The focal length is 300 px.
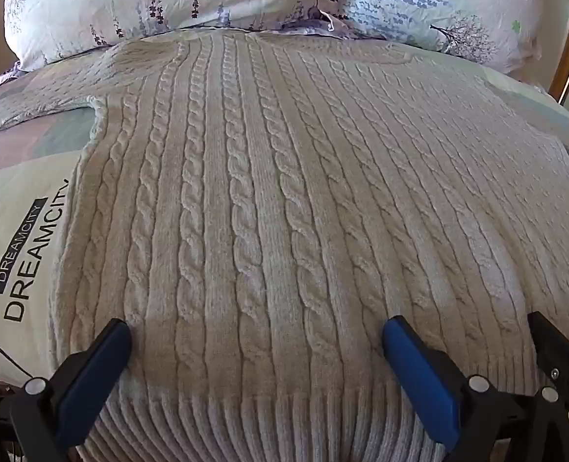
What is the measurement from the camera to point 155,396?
0.299ft

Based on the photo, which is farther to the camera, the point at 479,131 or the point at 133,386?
the point at 479,131

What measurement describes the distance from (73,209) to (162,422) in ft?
0.377

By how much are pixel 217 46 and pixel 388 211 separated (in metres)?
0.290

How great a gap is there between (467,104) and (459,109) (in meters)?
0.028

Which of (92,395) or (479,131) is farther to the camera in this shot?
(479,131)

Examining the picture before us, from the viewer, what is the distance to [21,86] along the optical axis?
11.31 inches

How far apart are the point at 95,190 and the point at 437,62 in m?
0.460

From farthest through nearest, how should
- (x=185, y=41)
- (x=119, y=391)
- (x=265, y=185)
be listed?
(x=185, y=41), (x=265, y=185), (x=119, y=391)

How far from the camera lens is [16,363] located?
0.089 metres

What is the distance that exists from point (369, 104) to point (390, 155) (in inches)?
2.85

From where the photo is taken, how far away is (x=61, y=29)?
28.2cm

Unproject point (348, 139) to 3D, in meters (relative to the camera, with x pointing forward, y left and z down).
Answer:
(0.195, -0.044, -0.062)

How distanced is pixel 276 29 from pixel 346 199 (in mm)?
376

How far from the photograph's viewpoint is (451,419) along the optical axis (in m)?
0.059

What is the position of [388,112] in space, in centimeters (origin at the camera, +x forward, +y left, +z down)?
(22.9, -8.9, -9.9)

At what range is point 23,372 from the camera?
8.9cm

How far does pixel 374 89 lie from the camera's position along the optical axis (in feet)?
0.855

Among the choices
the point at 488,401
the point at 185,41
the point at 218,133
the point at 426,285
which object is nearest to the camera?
the point at 488,401

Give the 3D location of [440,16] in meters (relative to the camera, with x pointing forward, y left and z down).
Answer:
(0.345, -0.262, -0.346)

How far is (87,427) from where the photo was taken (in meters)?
0.058

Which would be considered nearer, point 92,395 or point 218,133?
point 92,395

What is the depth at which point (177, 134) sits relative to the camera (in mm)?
180
